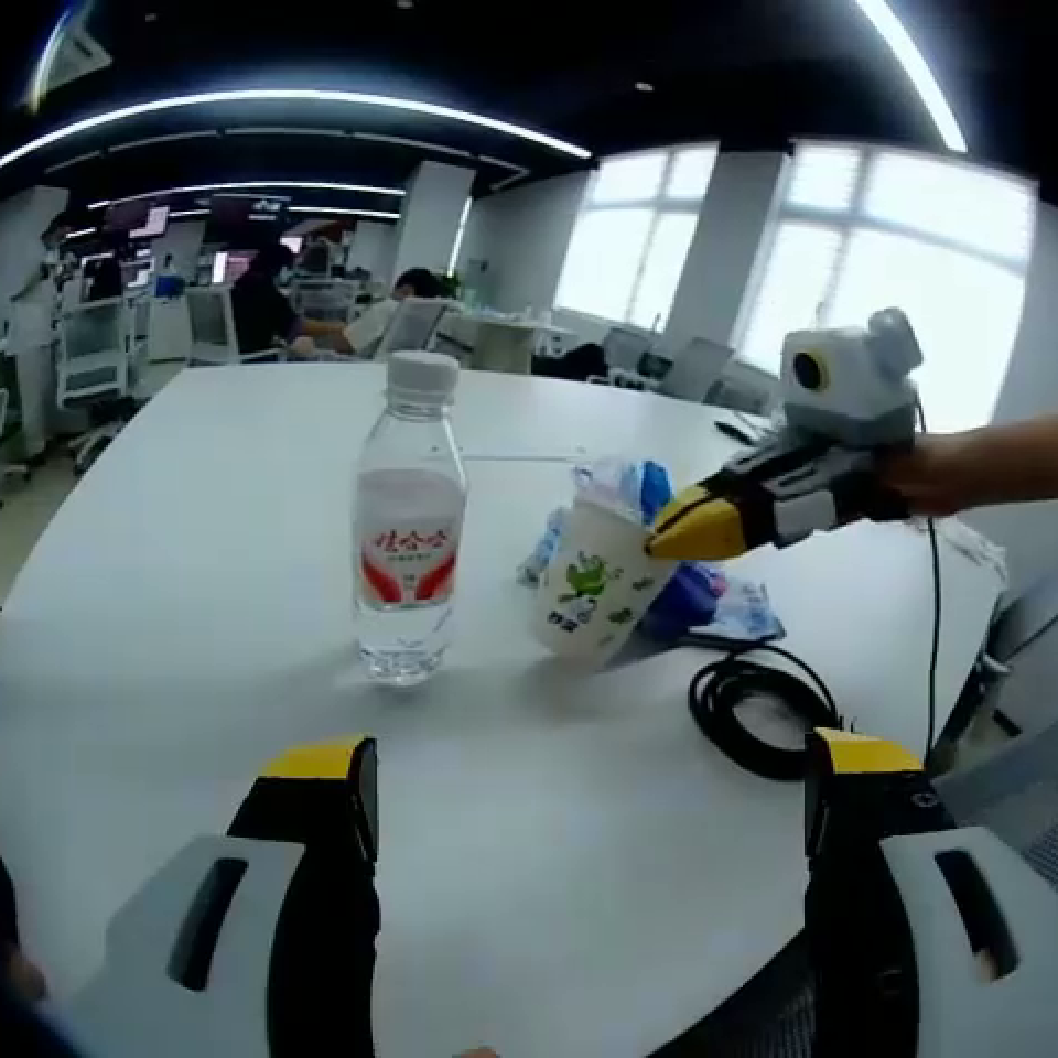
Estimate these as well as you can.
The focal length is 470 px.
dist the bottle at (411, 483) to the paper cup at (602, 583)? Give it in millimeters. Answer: The distance is about 113 millimetres.
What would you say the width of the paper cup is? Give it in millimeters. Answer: My estimate is 60 millimetres.
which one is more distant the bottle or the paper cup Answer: The paper cup, it's more distant.
